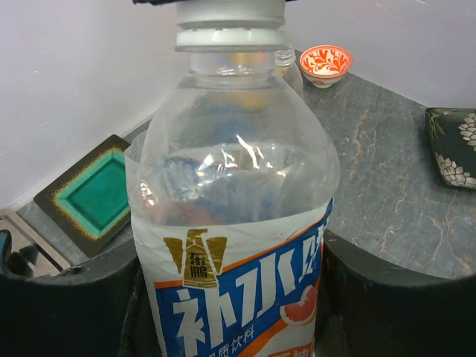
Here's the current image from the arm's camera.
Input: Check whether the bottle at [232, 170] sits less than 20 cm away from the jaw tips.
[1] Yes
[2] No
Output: [1] Yes
